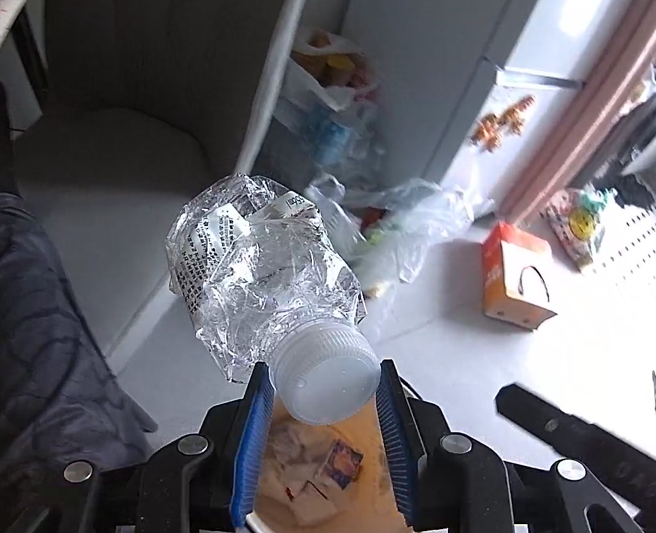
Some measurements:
Operator: Depth estimate for the spot at (x=221, y=83), please. Measure in centimeters. Just the number.
Robot: 43.3
Operator: What distance separates the spot at (x=155, y=144) from the camera? Measure in centimeters. Just the number.
Robot: 51.5
Operator: Report the point-to-point distance between the spot at (x=155, y=144) and the spot at (x=344, y=342). Measure in centimeters. Just the number.
Robot: 52.1
Operator: Guess how far the spot at (x=78, y=318) is from the lens. Measure in centimeters. Just the number.
Robot: 32.8
Operator: How far is the spot at (x=42, y=123) from the spot at (x=100, y=16)? Measure in centimeters. Just the number.
Robot: 20.4
Operator: Compare the depth of the spot at (x=100, y=16) and the spot at (x=344, y=342); which is closer to the camera?
Robot: spot at (x=344, y=342)
Operator: What depth does the camera see the spot at (x=298, y=328) at? Measure in centimeters. Just the number.
Robot: 11.9
Operator: What depth does the camera see the spot at (x=42, y=123) at? Measure in centimeters. Just the number.
Robot: 49.2
